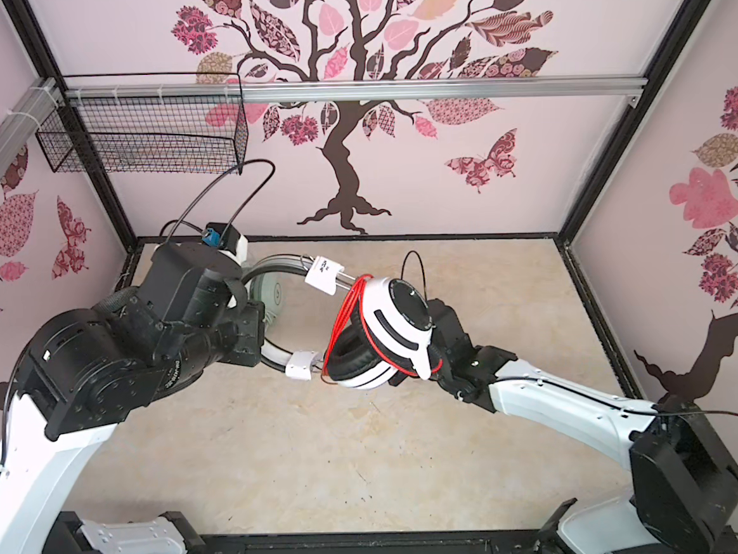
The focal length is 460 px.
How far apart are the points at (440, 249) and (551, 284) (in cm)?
28.3
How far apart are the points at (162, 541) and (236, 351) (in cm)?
31.5
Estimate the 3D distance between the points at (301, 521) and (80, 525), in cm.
40.8
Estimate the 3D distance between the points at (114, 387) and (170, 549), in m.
0.41
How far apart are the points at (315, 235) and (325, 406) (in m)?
0.50
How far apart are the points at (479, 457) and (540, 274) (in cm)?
51.5
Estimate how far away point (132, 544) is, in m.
0.54
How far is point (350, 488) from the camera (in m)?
0.84
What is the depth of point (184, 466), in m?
0.86
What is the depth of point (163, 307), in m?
0.35
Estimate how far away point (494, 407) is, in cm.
61.6
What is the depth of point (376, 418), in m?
0.92
